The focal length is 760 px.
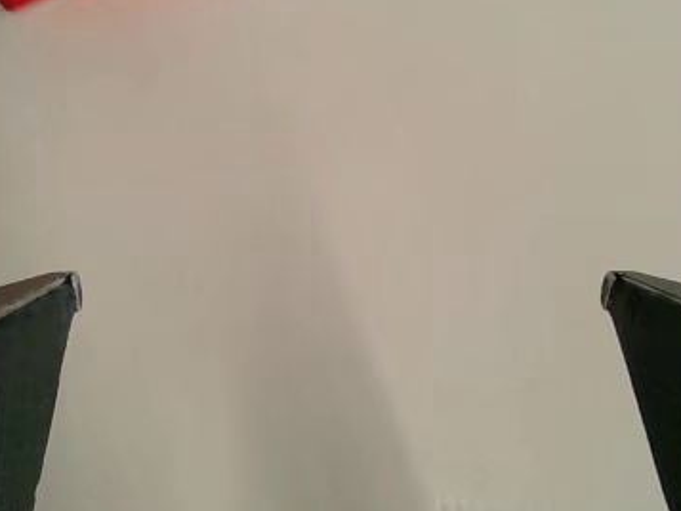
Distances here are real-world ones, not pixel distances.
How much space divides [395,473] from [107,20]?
5.11 inches

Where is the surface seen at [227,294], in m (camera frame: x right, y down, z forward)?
(-0.024, 0.008, 0.157)

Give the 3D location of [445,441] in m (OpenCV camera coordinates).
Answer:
(0.021, 0.037, 0.152)

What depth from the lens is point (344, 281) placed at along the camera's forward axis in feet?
0.543

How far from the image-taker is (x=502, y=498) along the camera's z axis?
0.481 ft

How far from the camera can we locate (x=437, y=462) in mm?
149

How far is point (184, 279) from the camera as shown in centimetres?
15.6

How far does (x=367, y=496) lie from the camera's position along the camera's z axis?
0.144 m

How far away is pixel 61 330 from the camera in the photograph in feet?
0.297

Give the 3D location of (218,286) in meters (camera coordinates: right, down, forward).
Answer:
(-0.026, 0.006, 0.158)

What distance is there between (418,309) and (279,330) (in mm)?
31

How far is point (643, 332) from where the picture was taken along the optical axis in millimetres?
94

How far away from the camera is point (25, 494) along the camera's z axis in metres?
0.081

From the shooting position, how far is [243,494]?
5.44 inches

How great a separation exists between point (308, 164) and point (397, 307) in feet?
0.134

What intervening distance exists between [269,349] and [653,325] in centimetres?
8.2
